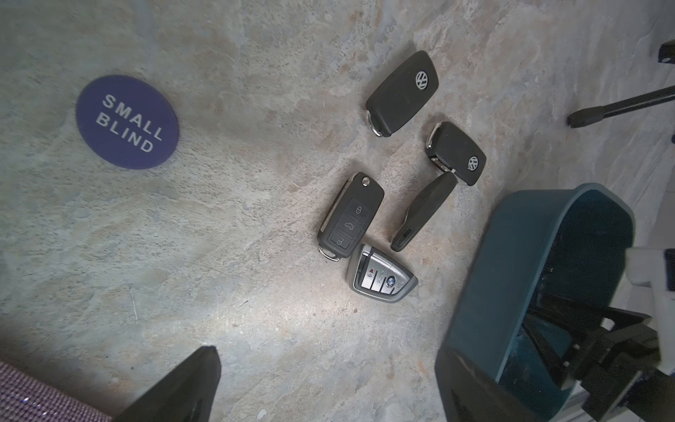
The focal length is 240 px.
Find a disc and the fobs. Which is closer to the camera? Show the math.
Disc: pixel (127, 121), depth ≈ 13.2 cm
Fobs: pixel (350, 215), depth ≈ 18.0 cm
Depths: 13.2 < 18.0
Answer: disc
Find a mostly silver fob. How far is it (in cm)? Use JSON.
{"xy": [382, 280], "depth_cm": 20.7}
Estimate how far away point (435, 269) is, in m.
0.247
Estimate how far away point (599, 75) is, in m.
0.285
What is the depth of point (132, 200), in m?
0.142
